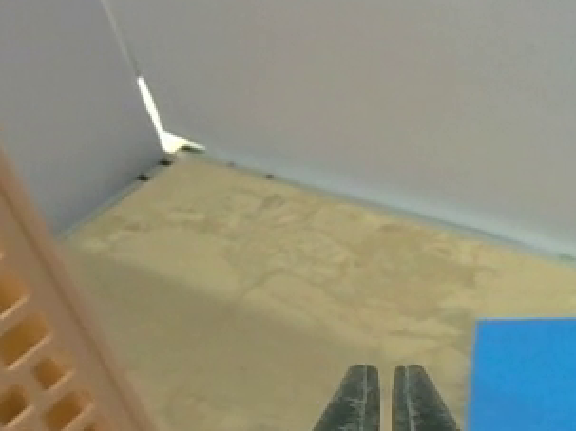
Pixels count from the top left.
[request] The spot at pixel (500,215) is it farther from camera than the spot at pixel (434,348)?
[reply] yes
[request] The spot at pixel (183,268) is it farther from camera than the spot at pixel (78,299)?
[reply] yes
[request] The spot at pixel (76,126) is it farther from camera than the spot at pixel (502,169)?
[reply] yes
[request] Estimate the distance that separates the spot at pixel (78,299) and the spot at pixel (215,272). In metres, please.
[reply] 0.331 metres
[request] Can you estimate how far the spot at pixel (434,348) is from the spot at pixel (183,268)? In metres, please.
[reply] 0.242 metres
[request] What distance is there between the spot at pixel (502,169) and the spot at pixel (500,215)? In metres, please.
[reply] 0.041 metres
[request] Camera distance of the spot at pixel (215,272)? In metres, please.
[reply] 0.672 metres
